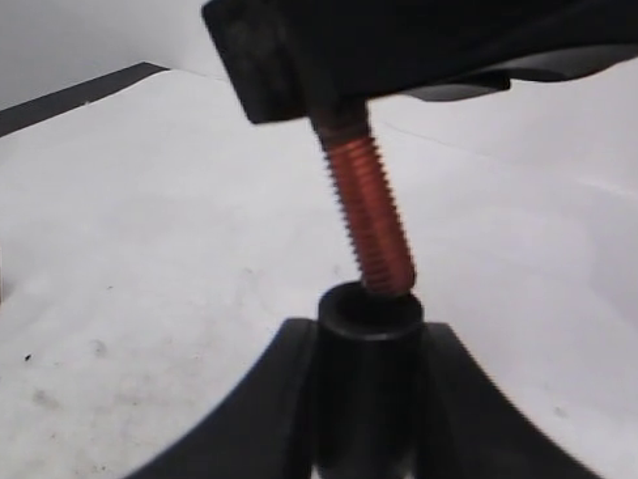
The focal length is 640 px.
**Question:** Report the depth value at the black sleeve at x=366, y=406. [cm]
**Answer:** I'd estimate 10.6 cm.

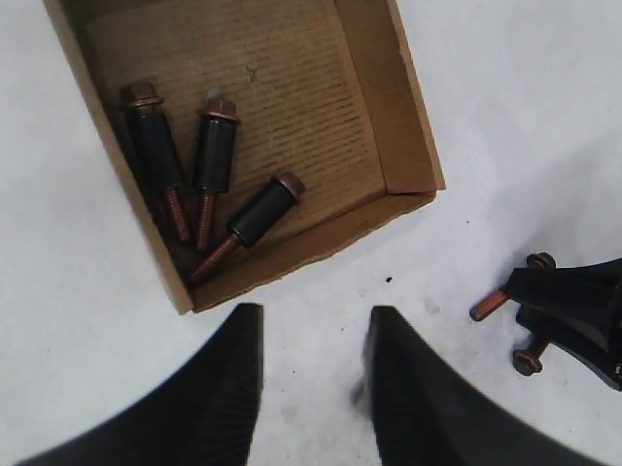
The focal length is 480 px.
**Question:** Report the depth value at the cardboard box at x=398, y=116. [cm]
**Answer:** I'd estimate 26.8 cm.

